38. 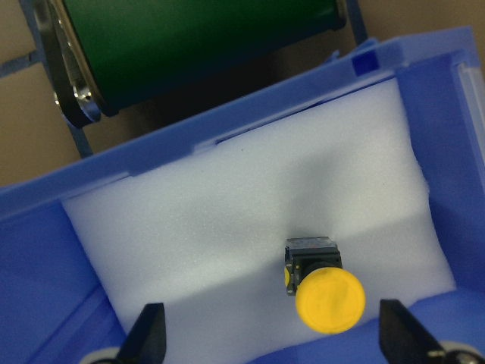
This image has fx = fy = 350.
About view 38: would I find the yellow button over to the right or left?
Right.

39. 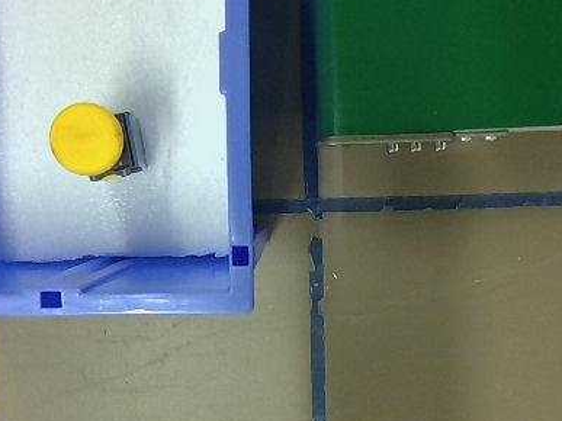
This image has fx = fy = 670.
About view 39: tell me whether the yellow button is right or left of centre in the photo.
Left.

